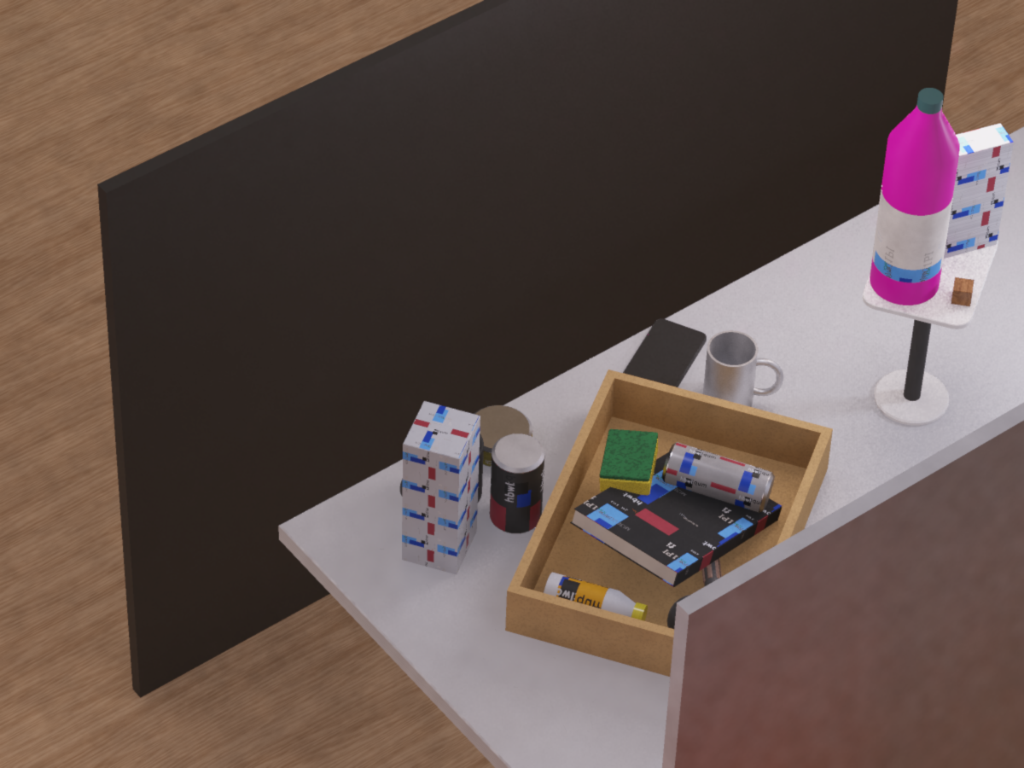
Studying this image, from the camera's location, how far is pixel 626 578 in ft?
15.604

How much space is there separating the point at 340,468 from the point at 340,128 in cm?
65.2

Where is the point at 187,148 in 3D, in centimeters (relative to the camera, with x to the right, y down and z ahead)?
(-41.1, -29.9, 482.9)

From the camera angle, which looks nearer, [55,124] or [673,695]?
[673,695]

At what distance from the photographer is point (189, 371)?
509.4 centimetres

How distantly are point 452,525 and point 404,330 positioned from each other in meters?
0.706

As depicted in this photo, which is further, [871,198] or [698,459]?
[871,198]

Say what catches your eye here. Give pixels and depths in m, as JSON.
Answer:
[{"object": "bottle", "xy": [915, 204], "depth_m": 4.640}, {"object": "phone", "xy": [666, 352], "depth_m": 5.023}]

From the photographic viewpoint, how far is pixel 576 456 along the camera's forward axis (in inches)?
188.94

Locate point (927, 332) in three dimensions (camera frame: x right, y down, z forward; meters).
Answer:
(0.531, -0.066, 4.884)

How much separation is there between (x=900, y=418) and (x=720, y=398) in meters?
0.237

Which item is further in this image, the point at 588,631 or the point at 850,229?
the point at 850,229

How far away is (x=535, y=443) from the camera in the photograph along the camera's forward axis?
4748 mm

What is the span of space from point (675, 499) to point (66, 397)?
4.712ft

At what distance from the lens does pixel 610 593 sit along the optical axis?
184.16 inches

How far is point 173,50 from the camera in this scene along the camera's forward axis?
21.193 feet

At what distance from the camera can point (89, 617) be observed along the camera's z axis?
558.9 centimetres

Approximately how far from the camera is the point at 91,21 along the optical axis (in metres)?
6.505
